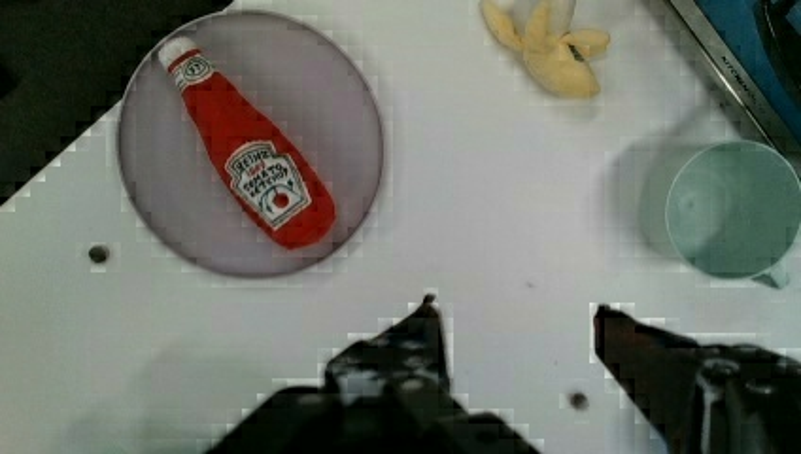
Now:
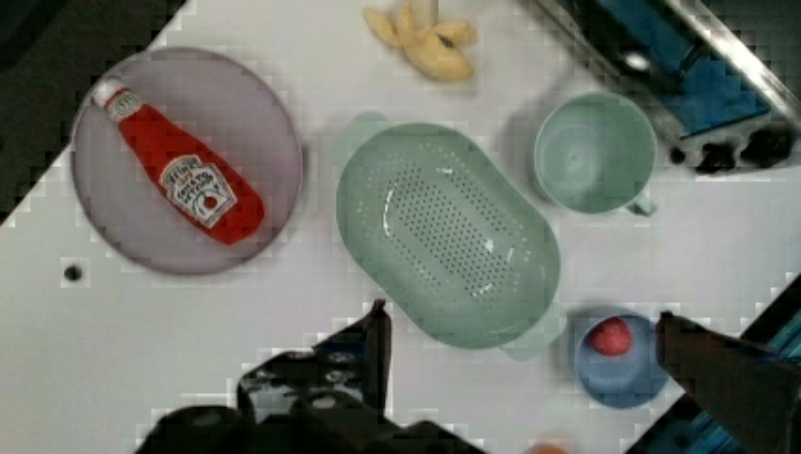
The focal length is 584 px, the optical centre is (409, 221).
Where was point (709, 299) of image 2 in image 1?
[598, 278]
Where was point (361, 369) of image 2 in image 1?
on the gripper
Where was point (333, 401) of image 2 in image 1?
on the gripper
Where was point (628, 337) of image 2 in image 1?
hidden
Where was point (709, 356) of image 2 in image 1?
on the gripper
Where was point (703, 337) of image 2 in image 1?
on the gripper
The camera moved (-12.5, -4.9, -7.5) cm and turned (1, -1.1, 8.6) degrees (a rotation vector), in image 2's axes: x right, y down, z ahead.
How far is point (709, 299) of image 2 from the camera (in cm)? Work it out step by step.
Match in image 1: (598, 278)
Lens distortion: small
Corrected for the turn = (598, 278) rotated by (-1, 1.1, -8.6) degrees = (618, 259)
Disparity in x = 618 - 709 = -91 px
Pixels from centre = 618 - 409 = 209 px
Depth = (focal length × move right - pixels from centre × move ahead) / disparity = (584 × (-12.5) - 209 × (-7.5)) / (-91) = (-7300 - (-1567.5)) / (-91) = -5732.5 / (-91) = 63.0 cm
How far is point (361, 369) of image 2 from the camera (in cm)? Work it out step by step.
Match in image 1: it moves with the camera, so can't triangulate
Estimated depth ≈ 11.8 cm
